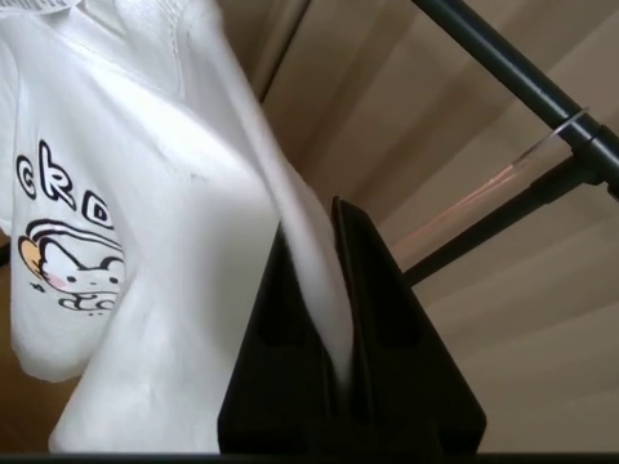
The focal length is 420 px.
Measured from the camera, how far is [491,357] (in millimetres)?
1146

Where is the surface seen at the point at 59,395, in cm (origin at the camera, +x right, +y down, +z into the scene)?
(-63.8, 41.7, 102.9)

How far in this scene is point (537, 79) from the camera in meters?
0.300

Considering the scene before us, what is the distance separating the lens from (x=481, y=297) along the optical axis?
1.021 meters

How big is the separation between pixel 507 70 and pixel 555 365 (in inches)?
38.26

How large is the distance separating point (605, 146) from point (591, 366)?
0.883 m

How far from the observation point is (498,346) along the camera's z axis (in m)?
1.104

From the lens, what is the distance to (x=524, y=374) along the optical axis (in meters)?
1.117

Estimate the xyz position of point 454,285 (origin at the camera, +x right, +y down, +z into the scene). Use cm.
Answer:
(35.7, 13.2, 104.2)

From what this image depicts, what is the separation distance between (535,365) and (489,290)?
0.860 ft

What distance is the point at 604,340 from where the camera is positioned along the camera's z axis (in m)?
0.919

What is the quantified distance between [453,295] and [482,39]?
86.2 cm

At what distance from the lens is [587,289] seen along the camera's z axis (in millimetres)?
863

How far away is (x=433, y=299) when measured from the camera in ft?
3.624

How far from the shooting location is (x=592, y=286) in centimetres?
85.4

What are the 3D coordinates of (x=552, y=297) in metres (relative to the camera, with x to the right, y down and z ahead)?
(0.526, 0.141, 0.917)
